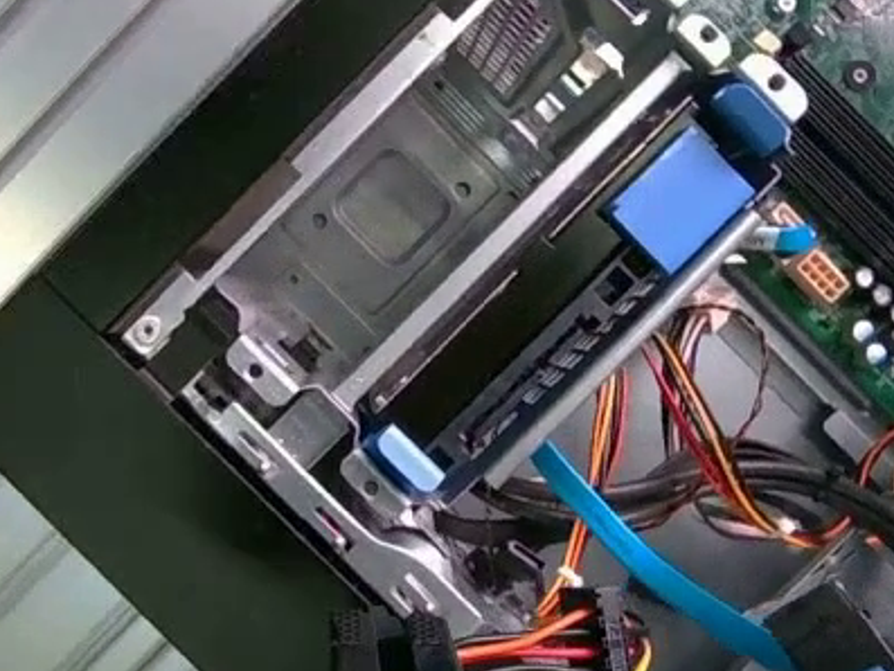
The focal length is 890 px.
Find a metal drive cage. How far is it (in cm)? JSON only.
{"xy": [386, 208], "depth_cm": 34.7}
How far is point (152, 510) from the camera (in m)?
0.18
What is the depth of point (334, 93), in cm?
17.8
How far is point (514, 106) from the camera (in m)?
0.32
